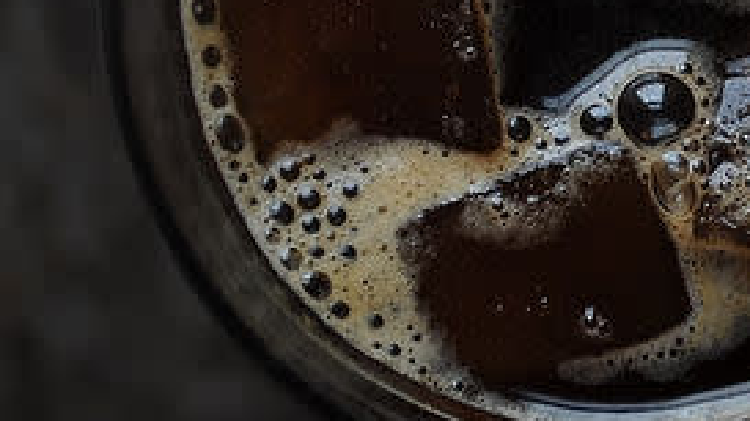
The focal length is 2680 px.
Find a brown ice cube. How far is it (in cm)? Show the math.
Pixel: (548, 268)
Opposite edges: (416, 295), (668, 240)
Size in pixels = sqrt((668 - 416)^2 + (295 - 240)^2) = 258 px
Real size ≈ 2.2 cm
Distance = focal length * real size / size in pixels = 2680 * 2.2 / 258 = 22.9 cm
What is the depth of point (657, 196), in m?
0.228
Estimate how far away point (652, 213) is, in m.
0.226
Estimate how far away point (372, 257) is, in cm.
22.9
